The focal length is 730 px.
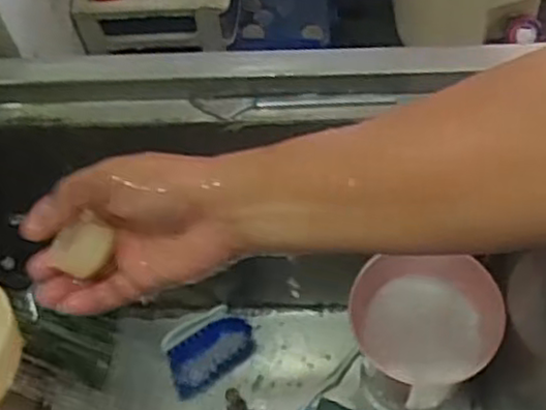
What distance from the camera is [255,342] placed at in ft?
2.898

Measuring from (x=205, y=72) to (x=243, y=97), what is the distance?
3.7 cm

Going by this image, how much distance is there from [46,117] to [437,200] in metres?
0.365

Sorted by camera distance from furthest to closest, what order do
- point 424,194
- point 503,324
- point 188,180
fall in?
point 503,324
point 188,180
point 424,194

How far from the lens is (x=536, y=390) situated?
812 millimetres

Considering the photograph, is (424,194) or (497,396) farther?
(497,396)

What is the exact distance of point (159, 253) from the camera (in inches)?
17.26

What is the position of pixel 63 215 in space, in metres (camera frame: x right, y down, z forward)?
(-0.117, 0.006, 0.417)

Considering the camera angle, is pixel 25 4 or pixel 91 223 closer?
pixel 91 223

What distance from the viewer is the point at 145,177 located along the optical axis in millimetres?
414

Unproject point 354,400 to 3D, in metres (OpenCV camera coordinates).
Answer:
(0.094, 0.225, 0.843)

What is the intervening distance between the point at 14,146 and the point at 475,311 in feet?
1.514

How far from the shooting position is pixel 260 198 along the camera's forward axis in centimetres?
40.2

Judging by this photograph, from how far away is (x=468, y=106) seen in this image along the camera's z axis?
1.166 ft

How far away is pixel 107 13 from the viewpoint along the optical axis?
2.491 feet

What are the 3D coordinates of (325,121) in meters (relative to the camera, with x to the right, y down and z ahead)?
(0.042, -0.067, 0.584)

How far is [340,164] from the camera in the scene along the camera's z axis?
15.16 inches

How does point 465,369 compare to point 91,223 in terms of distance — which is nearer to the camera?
point 91,223

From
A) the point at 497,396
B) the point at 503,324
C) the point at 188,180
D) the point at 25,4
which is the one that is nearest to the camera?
the point at 188,180

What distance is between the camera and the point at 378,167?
377 millimetres

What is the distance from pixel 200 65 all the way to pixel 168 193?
0.664 feet

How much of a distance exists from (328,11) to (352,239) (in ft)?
1.693

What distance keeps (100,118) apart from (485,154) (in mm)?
352
